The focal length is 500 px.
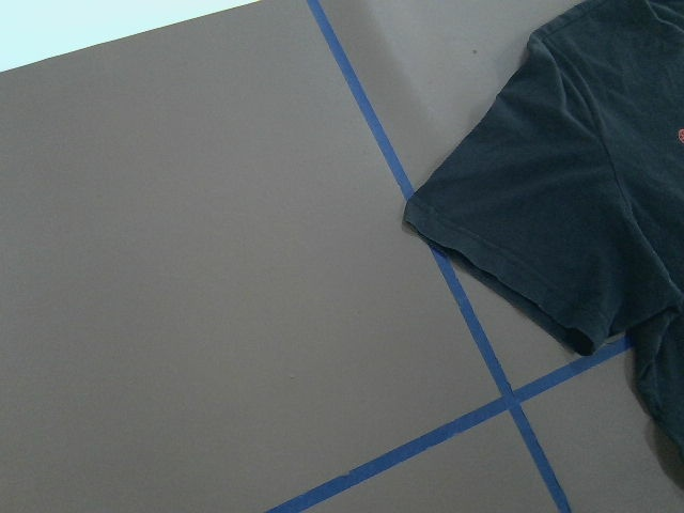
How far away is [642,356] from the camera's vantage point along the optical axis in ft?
1.278

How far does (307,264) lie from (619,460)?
27.6 cm

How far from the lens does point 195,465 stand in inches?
13.44

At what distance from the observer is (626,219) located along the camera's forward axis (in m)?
0.414

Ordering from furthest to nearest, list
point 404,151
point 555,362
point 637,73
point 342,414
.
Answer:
1. point 637,73
2. point 404,151
3. point 555,362
4. point 342,414

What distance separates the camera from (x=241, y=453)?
0.346m

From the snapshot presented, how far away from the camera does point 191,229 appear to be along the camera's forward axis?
38.7 cm

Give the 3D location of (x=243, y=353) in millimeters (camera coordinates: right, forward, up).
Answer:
(-73, 365, -69)

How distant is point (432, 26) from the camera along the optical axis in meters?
0.464

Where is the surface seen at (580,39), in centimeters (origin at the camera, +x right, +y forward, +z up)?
(22.6, 47.0, 20.9)

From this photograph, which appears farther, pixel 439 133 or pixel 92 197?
pixel 439 133

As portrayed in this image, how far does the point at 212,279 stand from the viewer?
1.240 feet

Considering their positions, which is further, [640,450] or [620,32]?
[620,32]

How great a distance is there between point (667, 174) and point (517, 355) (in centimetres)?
21.8

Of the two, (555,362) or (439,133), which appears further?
(439,133)

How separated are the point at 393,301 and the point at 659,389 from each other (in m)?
0.217

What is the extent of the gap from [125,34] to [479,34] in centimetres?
32.0

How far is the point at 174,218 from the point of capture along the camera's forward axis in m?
0.389

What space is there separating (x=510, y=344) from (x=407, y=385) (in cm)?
8.8

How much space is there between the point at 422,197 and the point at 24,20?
378 mm

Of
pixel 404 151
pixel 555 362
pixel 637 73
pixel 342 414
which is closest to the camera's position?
pixel 342 414

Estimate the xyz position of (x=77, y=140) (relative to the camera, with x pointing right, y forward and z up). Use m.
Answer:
(-0.213, 0.399, 0.096)

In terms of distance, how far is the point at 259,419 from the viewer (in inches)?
13.92
